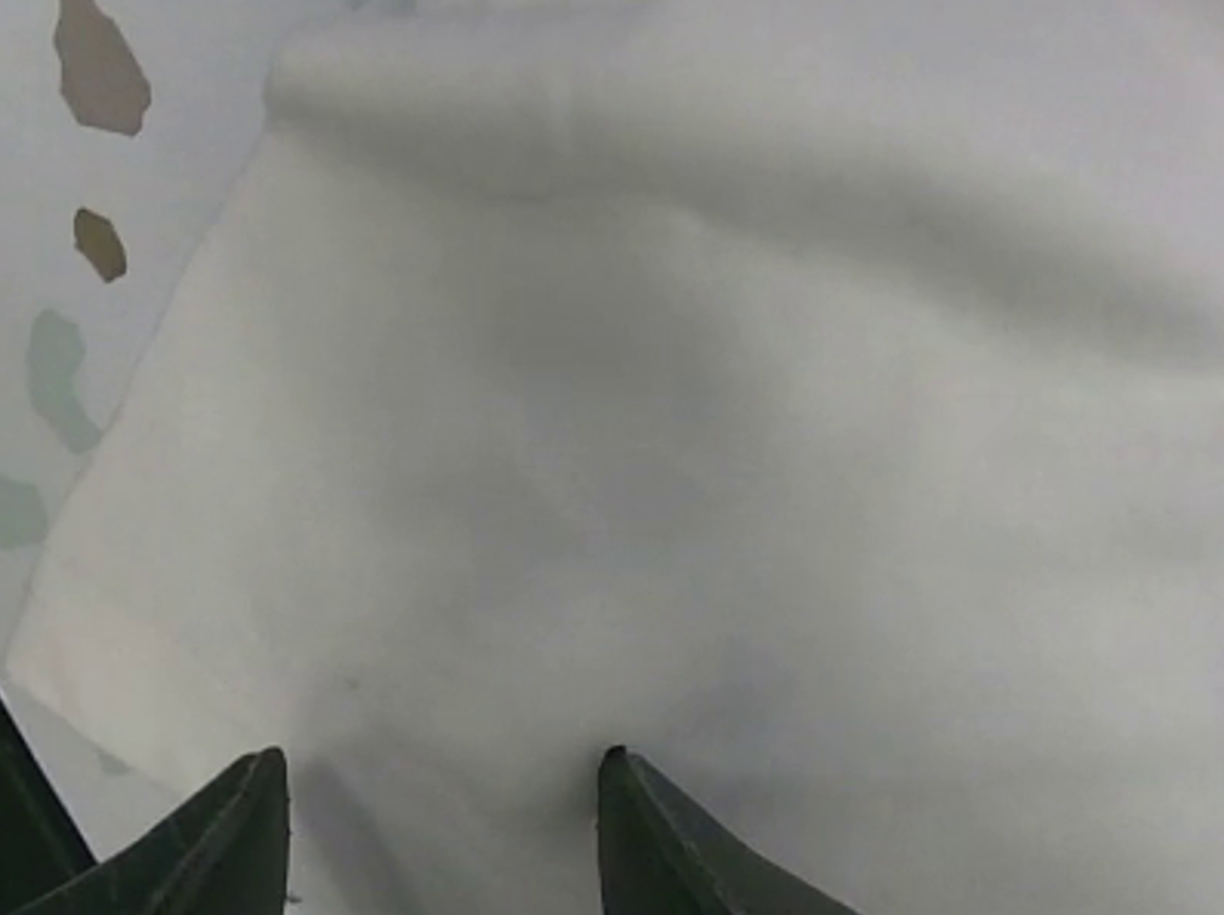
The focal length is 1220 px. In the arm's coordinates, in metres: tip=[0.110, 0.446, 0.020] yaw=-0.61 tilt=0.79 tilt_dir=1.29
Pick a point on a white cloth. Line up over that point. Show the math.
White cloth: pixel (806, 343)
Spot straight below the gripper: (460, 766)
Gap right in the image ≈ 0.042 m
Gap up in the image ≈ 0.052 m
Image right, in the arm's axes = (cos(yaw), sin(yaw)) = (cos(-0.61), sin(-0.61)) = (0.820, -0.573)
Image up, in the arm's axes = (-sin(yaw), cos(yaw)) = (0.573, 0.820)
Move = gap right * image right + gap up * image up = 0.042 * (0.820, -0.573) + 0.052 * (0.573, 0.820) = (0.064, 0.019) m
Target = tip + move = (0.110, 0.446) + (0.064, 0.019) = (0.174, 0.465) m
Distance to move = sqrt(0.064^2 + 0.019^2) = 0.067 m
Lined up already (within 0.02 m)? 0.067 >= 0.02, so no
